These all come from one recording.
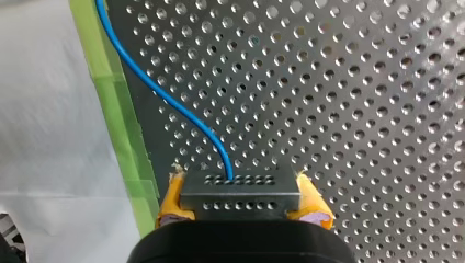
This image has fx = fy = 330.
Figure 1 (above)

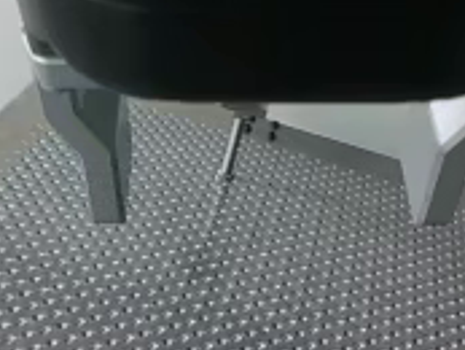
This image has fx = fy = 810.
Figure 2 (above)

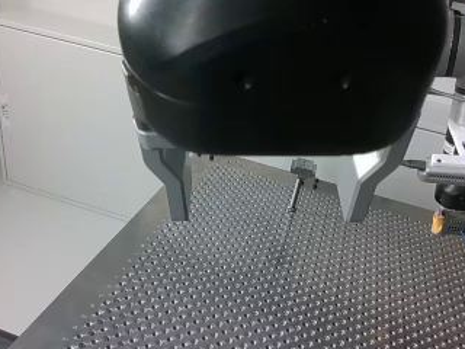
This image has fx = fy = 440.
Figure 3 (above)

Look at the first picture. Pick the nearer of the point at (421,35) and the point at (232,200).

the point at (232,200)

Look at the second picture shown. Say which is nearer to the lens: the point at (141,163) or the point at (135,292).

the point at (135,292)

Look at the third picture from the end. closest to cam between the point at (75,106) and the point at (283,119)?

the point at (283,119)

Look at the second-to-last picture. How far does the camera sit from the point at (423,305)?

~75.7 cm

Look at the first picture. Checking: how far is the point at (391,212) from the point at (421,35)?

~16.8 cm

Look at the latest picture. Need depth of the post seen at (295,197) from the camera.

~84.8 cm

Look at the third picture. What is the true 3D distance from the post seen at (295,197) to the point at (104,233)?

~114.5 cm

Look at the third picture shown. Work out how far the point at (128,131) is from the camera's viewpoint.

~164.4 cm

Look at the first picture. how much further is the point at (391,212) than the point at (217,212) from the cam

~21.4 cm

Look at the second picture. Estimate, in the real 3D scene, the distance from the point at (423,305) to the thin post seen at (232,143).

~24.6 cm

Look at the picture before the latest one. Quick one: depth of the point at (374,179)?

~93.8 cm

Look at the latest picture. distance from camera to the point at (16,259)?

~158.2 cm

